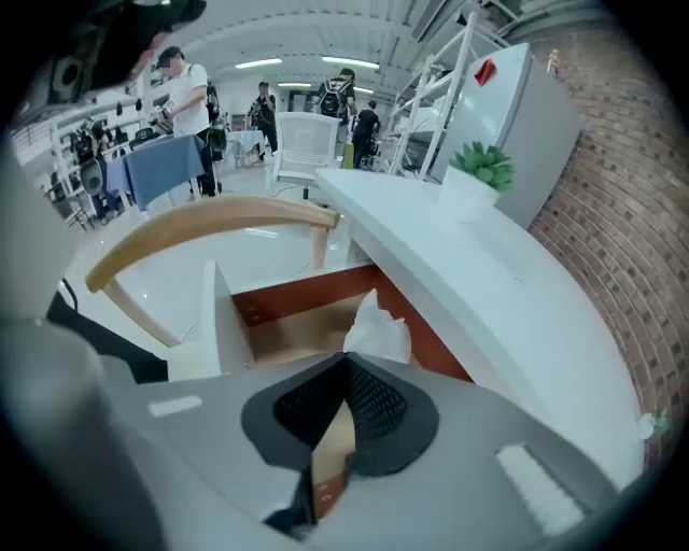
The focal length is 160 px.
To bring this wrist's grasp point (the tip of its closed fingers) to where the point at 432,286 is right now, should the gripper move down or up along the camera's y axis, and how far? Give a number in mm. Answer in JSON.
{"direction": "up", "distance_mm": 45}

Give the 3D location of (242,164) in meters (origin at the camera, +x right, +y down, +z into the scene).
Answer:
(-1.935, -1.974, 2.309)

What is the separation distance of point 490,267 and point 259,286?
25.8 cm

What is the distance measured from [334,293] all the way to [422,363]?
0.717 feet

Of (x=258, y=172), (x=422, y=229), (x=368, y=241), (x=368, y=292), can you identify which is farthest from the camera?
(x=258, y=172)

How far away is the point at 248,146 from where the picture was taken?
193.3cm

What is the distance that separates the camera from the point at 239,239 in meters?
1.111

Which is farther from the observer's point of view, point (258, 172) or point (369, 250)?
point (258, 172)

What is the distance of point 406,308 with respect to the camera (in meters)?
0.290

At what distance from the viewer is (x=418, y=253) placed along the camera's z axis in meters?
0.085

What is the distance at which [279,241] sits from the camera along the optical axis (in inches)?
46.59

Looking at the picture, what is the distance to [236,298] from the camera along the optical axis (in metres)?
0.201

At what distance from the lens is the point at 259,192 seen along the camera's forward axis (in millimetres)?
1757

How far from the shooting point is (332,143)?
3.151 ft

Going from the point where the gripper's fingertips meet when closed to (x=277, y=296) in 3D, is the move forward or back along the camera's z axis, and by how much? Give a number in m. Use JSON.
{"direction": "forward", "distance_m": 0.131}

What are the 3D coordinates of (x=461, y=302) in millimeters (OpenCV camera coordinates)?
(54, 15, 68)

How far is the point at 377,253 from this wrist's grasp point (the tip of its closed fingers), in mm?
136

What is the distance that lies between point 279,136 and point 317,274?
4.053ft

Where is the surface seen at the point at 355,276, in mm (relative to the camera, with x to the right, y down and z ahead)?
(13, 8, 303)

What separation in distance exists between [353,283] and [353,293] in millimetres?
37

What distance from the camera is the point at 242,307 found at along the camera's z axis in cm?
21.8

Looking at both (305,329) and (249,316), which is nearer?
(249,316)

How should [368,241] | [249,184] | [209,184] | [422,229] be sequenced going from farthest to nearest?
[249,184], [209,184], [368,241], [422,229]

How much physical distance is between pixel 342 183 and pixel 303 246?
1.116m

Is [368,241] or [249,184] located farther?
[249,184]

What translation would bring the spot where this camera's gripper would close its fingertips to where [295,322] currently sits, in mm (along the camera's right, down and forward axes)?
(-93, 41, 180)
